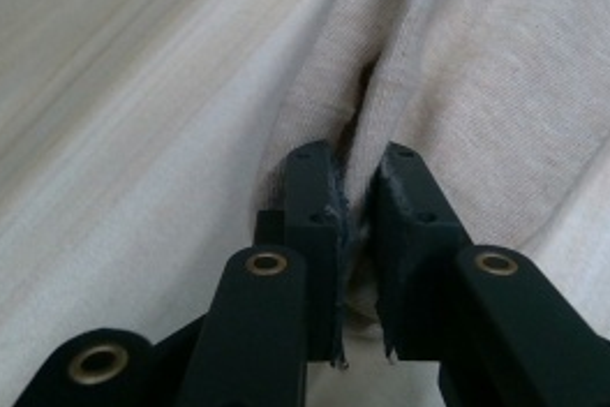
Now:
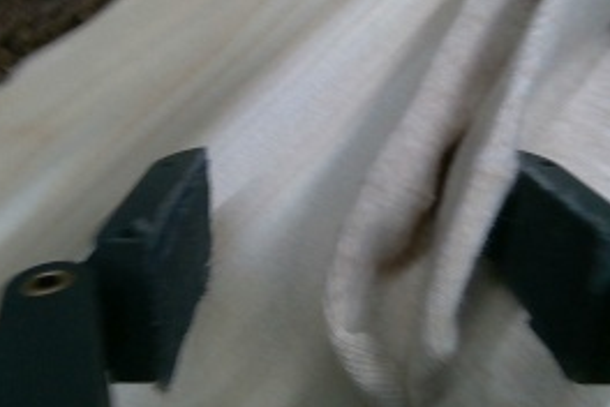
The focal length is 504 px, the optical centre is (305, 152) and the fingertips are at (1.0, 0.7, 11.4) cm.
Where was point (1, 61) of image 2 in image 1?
out of view
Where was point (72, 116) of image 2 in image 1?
[5, 62]
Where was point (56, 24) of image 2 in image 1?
out of view
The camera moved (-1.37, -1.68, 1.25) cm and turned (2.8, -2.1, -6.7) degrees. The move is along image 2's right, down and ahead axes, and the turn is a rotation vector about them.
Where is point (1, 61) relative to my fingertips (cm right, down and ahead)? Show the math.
Same point in image 1: out of view, so can't triangulate
Estimated depth ≈ 11.7 cm
Right of the camera = (x − centre x) × depth / focal length = (1 − 305) × 11.7 / 504 = -7.1 cm
Down from the camera = (y − centre y) × depth / focal length = (61 − 152) × 11.7 / 504 = -2.1 cm
From the fingertips = (right, down, depth) − fingertips = (-7.1, -2.1, 11.7) − (1.0, 0.7, 11.4) = (-8.1, -2.8, 0.3) cm
If I closed now, would that point be between the fingertips? no
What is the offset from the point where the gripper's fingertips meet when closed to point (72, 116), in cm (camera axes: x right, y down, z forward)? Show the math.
Same point in image 1: (5, 62)
Lens distortion: small
Without the rotation = (5, 62) rotated by (-2.8, 2.1, 6.7) degrees = (43, 57)
Parallax in y = 57 − 116 = -59 px
Pixels from centre = 57 − 152 = -95 px
Depth = (focal length × move down − pixels from centre × move ahead) / parallax = (504 × (-1.68) − (-95) × 1.25) / (-59) = (-846.72 − (-118.75)) / (-59) = -727.97 / (-59) = 12.3 cm
Right of the camera = (x − centre x) × depth / focal length = (72 − 305) × 12.3 / 504 = -5.7 cm
Down from the camera = (y − centre y) × depth / focal length = (116 − 152) × 12.3 / 504 = -0.9 cm
From the fingertips = (right, down, depth) − fingertips = (-5.7, -0.9, 12.3) − (1.0, 0.7, 11.4) = (-6.7, -1.6, 0.9) cm
If I closed now, would that point be between the fingertips? no
